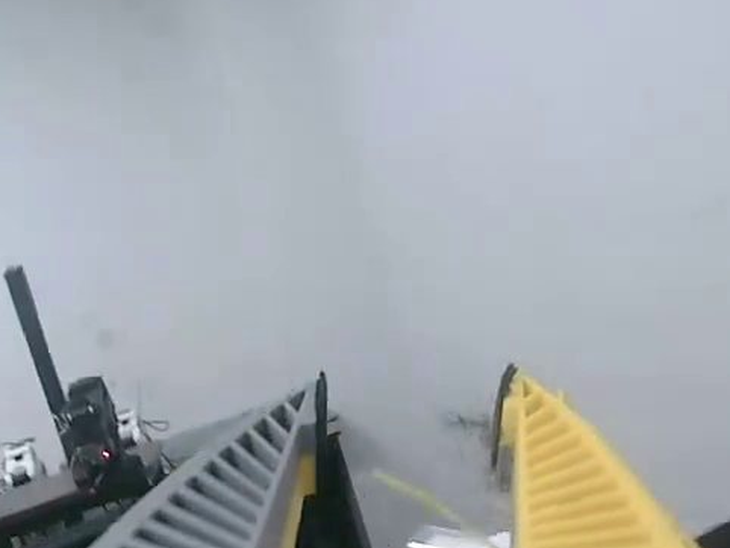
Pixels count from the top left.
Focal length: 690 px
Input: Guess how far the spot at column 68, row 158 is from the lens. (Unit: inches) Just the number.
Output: 50.3
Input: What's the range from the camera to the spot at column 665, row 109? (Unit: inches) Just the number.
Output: 28.8
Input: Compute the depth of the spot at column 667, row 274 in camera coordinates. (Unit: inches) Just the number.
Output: 30.9
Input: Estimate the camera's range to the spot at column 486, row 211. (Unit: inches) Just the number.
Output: 40.6
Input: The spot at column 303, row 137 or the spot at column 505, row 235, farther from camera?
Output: spot at column 303, row 137
